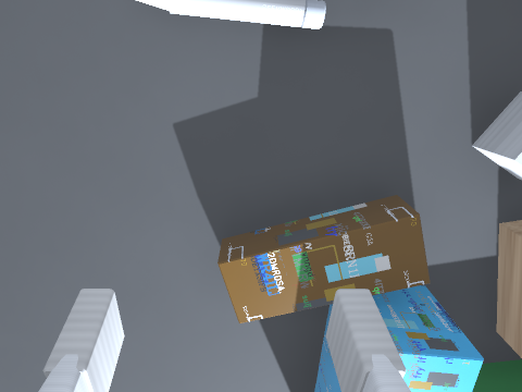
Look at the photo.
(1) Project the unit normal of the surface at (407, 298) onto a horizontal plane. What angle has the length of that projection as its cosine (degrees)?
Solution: 0°
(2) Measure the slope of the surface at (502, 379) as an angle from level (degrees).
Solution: 90°
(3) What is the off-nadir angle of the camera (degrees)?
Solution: 19°
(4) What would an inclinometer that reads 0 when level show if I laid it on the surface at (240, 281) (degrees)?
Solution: 0°
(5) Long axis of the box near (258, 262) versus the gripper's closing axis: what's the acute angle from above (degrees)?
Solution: 18°
